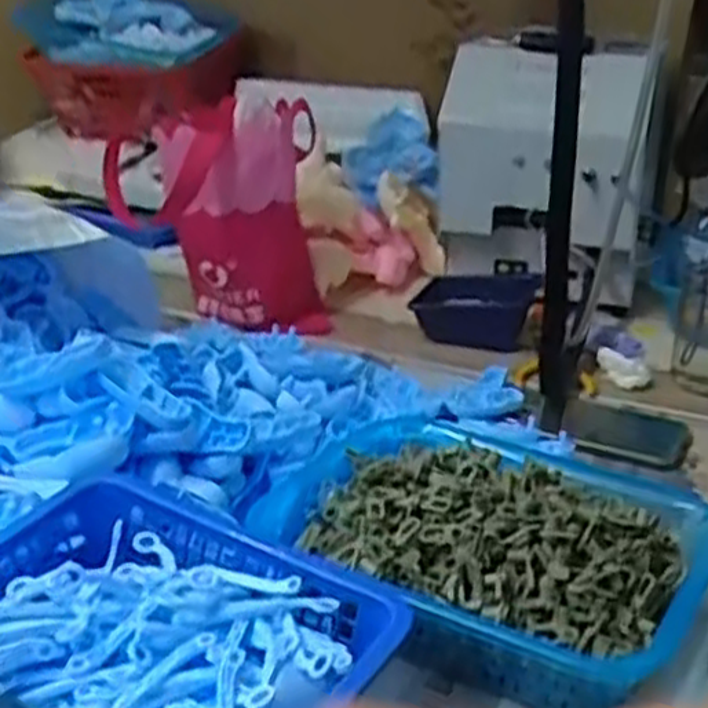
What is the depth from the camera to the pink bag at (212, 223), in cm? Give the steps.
Edges: (232, 96), (232, 325)
Real size parallel to the image plane ≈ 23.7 cm
Apparent size = 325 − 96 = 229 px
Focal length ≈ 950 px
Distance = focal length × real size ÷ apparent size = 950 × 23.7 ÷ 229 = 98.3 cm
